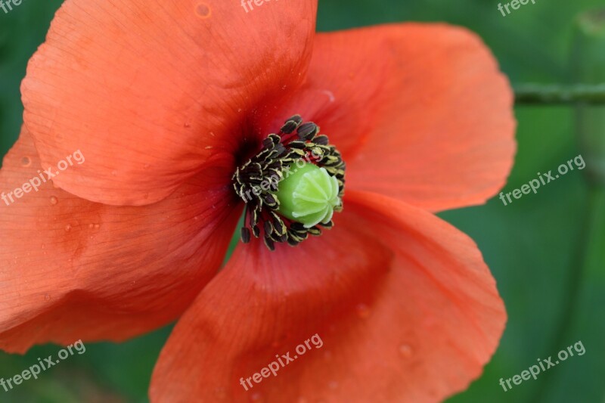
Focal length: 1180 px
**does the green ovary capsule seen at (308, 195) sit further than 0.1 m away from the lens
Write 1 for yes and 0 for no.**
1

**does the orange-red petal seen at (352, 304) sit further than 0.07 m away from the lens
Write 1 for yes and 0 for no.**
1

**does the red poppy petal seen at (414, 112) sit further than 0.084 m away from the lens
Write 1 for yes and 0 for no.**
1

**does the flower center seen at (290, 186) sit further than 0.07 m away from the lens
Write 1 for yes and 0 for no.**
1

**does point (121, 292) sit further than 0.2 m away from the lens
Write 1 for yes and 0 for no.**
0

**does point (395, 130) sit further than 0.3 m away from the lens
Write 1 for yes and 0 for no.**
0

